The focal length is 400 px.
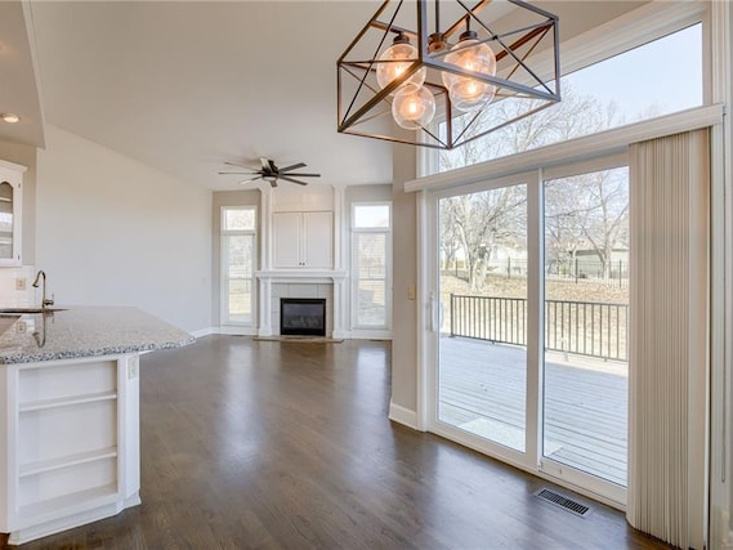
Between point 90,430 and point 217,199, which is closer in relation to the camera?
point 90,430

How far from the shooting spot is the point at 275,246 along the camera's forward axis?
8134 mm

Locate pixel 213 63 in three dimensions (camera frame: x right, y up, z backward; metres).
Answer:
(-1.30, 1.79, -3.31)

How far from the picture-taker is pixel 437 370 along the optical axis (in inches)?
133

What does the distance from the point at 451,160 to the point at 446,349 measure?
1.56 m

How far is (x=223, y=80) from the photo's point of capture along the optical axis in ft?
11.9

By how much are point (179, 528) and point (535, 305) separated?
2.49 metres

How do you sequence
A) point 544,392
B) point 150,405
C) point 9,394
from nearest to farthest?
1. point 9,394
2. point 544,392
3. point 150,405

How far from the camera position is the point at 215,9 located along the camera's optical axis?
264cm

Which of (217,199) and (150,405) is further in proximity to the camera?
(217,199)

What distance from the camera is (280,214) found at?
810cm

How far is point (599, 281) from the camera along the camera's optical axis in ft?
7.92

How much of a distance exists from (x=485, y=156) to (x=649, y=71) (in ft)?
3.43

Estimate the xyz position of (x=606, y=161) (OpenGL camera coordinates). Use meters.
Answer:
(1.37, 0.65, -2.32)

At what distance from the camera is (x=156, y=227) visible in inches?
260

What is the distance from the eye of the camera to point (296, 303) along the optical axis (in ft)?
26.7

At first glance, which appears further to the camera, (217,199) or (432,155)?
(217,199)

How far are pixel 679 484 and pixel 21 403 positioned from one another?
3291mm

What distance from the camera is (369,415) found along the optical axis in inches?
146

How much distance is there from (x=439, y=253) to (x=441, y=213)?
1.10ft

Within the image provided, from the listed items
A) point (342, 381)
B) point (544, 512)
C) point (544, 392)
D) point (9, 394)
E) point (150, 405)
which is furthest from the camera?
point (342, 381)

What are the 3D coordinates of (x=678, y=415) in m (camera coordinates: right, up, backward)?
(1.52, -0.69, -1.99)

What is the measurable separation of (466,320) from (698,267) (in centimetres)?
154
